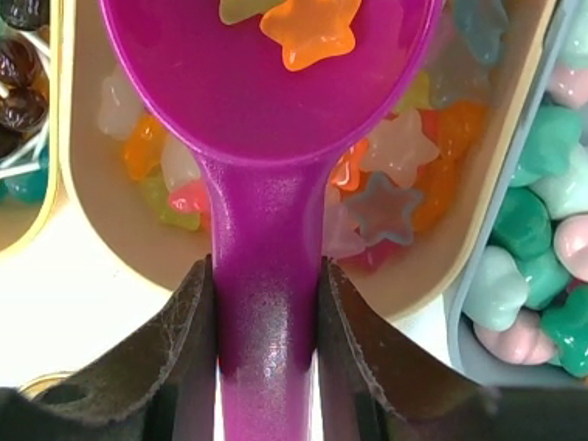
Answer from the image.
camera distance: the spot at x=61, y=353 less than the spot at x=121, y=440? Yes or no? Answer: no
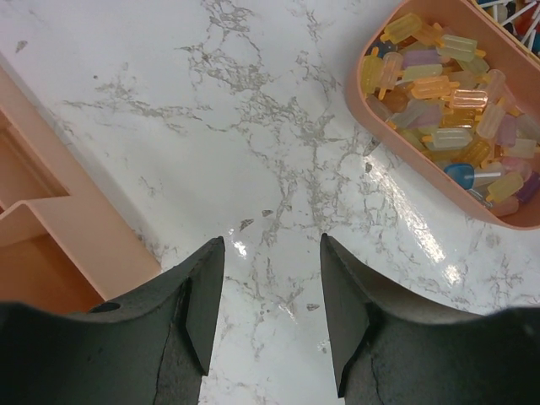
camera distance: the spot at x=353, y=328 less than the spot at x=494, y=258? Yes or no? Answer: yes
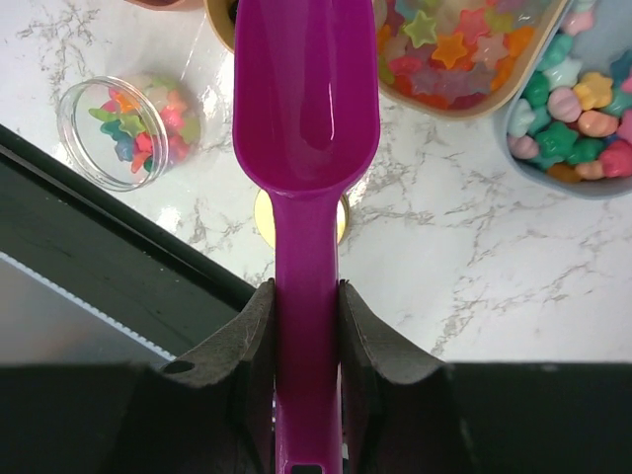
camera distance: the spot at x=512, y=321 less than the spot at x=321, y=361? Yes or no? Answer: no
